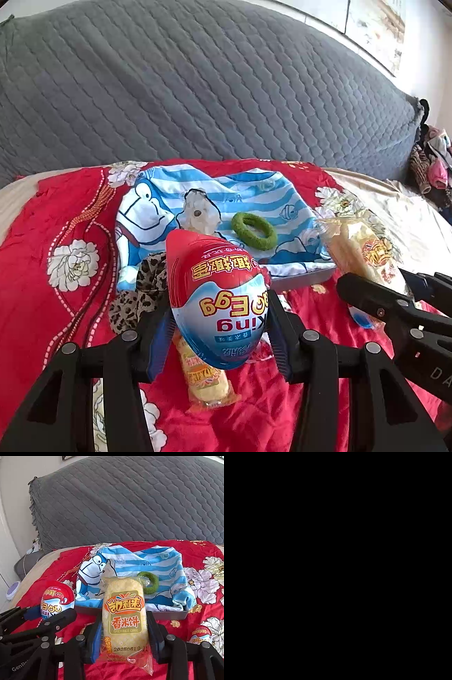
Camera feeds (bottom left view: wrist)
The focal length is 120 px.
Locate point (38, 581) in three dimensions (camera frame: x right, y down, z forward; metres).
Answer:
(-0.308, 0.046, 0.438)

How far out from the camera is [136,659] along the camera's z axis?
7.3cm

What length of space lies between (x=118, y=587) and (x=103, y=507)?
59.3 cm

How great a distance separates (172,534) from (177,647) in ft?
2.080

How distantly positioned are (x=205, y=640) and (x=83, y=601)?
282 mm

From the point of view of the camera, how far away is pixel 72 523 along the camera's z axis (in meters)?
0.670

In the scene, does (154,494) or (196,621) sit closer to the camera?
(196,621)

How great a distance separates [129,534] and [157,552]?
1.009 feet

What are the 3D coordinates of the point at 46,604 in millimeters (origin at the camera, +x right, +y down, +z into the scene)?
(-85, 43, 132)

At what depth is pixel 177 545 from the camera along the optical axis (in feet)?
1.492

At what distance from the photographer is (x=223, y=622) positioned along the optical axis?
0.160m

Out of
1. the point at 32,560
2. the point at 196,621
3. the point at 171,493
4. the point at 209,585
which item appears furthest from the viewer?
the point at 32,560

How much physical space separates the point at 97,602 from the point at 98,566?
0.145 m

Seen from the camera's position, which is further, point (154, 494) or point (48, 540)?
point (48, 540)

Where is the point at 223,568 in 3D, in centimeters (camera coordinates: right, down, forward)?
(37.6, -1.4, 28.2)

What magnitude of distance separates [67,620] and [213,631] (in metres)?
0.281

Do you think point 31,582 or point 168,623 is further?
point 31,582

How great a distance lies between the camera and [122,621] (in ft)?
0.304

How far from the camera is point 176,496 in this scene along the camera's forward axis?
0.475m

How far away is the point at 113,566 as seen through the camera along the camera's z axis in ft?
0.976

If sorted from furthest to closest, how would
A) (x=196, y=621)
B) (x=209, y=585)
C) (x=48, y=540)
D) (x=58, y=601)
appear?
(x=48, y=540)
(x=209, y=585)
(x=196, y=621)
(x=58, y=601)

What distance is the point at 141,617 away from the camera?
3.56 inches

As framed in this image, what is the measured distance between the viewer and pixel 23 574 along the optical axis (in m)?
0.853
